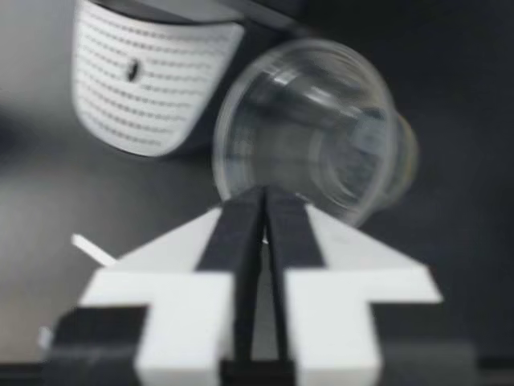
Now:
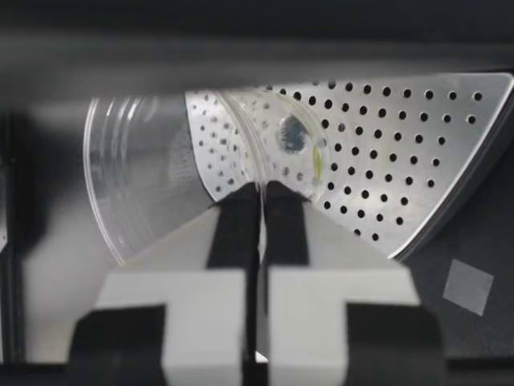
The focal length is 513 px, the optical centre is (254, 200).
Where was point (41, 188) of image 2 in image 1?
out of view
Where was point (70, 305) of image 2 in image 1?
out of view
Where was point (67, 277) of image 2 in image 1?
out of view
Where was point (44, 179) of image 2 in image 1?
out of view
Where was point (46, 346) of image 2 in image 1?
out of view
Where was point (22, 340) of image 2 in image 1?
out of view
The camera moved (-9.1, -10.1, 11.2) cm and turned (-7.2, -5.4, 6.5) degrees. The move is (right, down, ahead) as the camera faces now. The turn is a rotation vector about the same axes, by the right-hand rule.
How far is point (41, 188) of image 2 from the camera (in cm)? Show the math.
In image 1: out of view, so can't triangulate
Estimated depth ≈ 52.1 cm
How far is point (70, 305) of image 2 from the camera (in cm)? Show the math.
In image 1: out of view, so can't triangulate
Estimated depth ≈ 51.0 cm
